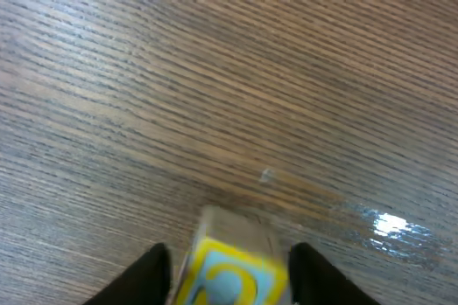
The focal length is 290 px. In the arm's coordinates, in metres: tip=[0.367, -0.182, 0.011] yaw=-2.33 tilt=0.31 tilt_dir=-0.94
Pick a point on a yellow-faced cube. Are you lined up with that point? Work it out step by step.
Yellow-faced cube: pixel (229, 281)
Going straight down, the gripper lands at: (232, 258)
Gap right in the image ≈ -0.001 m
Gap up in the image ≈ -0.004 m
Image right, in the arm's axes = (cos(yaw), sin(yaw)) = (cos(-2.33), sin(-2.33)) = (-0.688, -0.725)
Image up, in the arm's axes = (-sin(yaw), cos(yaw)) = (0.725, -0.688)
Move = gap right × image right + gap up × image up = -0.001 × (-0.688, -0.725) + (-0.004) × (0.725, -0.688) = (-0.002, 0.003) m
New position = tip + move = (0.367, -0.182) + (-0.002, 0.003) = (0.365, -0.179) m
Distance to move = √((-0.002)² + 0.003²) = 0.004 m
Lined up (within 0.02 m)? 0.004 < 0.02, so yes
